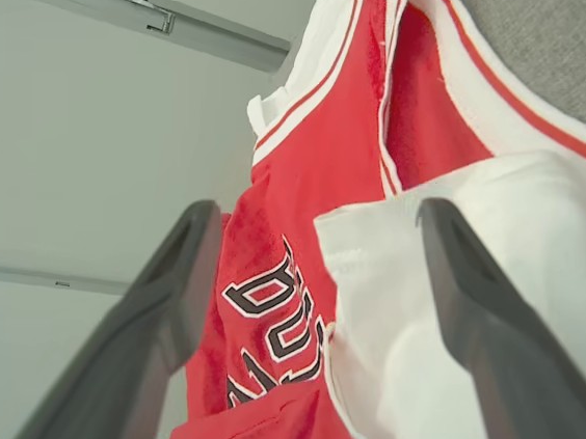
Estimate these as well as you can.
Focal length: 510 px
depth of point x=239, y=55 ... 686 millimeters
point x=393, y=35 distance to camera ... 201 millimeters
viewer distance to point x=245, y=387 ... 292 millimeters
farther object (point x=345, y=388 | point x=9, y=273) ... point x=9, y=273
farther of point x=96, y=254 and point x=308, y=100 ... point x=96, y=254
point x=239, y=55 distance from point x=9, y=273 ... 757 millimeters
